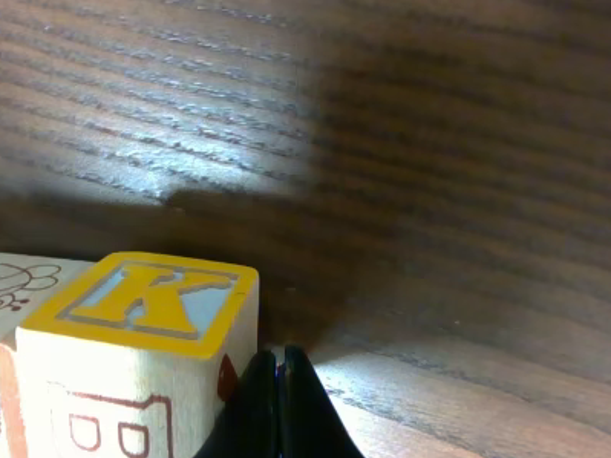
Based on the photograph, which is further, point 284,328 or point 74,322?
point 284,328

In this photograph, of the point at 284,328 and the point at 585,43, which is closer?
the point at 585,43

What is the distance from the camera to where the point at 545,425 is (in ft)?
0.336

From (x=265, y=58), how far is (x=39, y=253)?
0.064 meters

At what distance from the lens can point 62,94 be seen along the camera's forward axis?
0.090 meters

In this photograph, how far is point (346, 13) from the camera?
0.080 metres

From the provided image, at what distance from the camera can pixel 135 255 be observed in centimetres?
9.7

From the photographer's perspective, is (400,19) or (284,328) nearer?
(400,19)

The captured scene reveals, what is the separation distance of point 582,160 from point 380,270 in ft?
0.126

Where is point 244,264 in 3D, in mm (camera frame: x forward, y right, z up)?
(98, -12, -7)

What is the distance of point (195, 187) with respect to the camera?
0.093 meters

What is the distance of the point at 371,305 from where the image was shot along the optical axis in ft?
0.321

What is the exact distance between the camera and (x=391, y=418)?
0.348 feet

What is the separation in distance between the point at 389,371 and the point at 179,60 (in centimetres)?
7.2

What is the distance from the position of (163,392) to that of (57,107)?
0.057 metres

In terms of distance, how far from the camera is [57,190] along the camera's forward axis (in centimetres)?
9.7

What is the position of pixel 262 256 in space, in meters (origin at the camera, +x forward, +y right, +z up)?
(0.097, -0.009, -0.005)

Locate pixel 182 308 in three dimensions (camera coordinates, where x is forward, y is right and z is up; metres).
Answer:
(0.081, -0.020, -0.013)

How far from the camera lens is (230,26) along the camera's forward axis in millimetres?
83

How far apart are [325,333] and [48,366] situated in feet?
0.167

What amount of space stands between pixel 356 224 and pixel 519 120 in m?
0.032
